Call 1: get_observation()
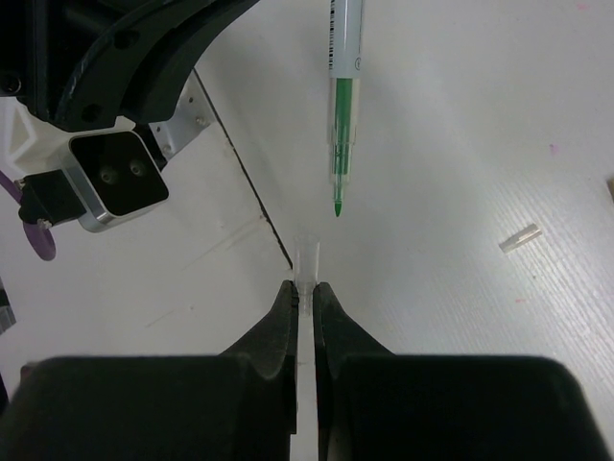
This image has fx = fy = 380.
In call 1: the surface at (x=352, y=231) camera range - 37.8cm
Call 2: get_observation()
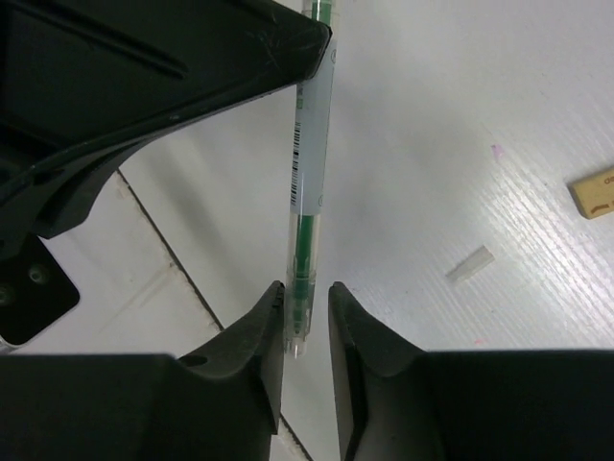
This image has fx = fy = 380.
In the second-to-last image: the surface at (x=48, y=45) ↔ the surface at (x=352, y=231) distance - 29.3cm
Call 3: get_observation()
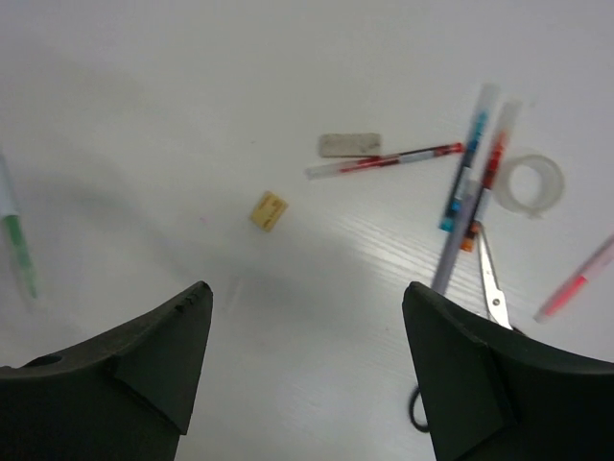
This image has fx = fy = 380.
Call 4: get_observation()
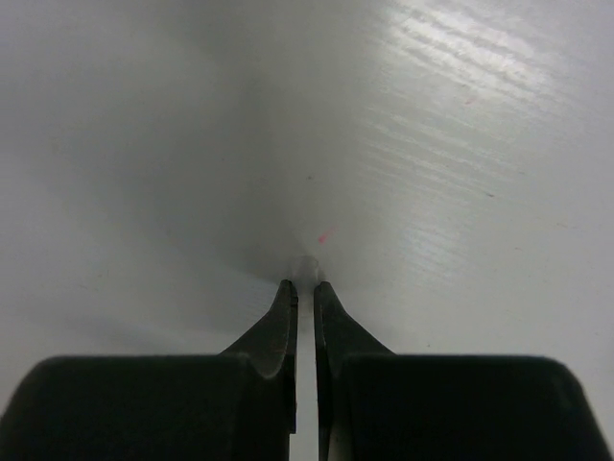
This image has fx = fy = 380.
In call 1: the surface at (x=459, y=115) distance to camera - 33.3cm
